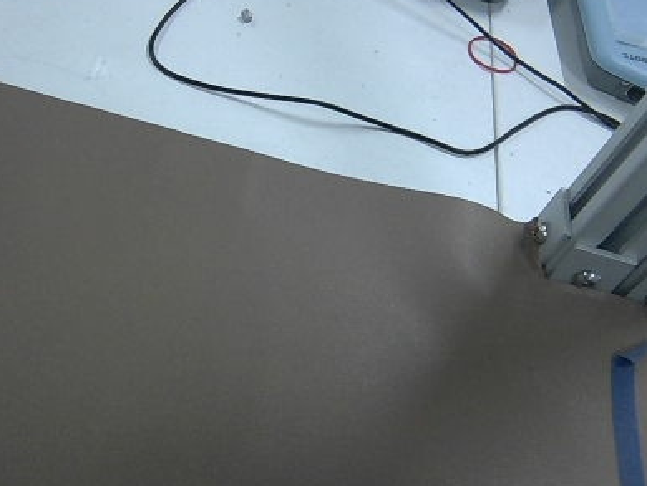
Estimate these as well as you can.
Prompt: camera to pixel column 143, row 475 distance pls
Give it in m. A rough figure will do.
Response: About 0.23 metres from the camera.

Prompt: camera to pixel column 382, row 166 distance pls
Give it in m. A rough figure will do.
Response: About 0.51 metres from the camera.

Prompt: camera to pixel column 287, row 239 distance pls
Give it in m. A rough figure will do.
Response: About 0.31 metres from the camera.

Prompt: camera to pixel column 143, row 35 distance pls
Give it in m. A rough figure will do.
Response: About 0.52 metres from the camera.

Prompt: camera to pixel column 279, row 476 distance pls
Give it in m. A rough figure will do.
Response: About 0.25 metres from the camera.

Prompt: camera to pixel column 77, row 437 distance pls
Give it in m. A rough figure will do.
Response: About 0.24 metres from the camera.

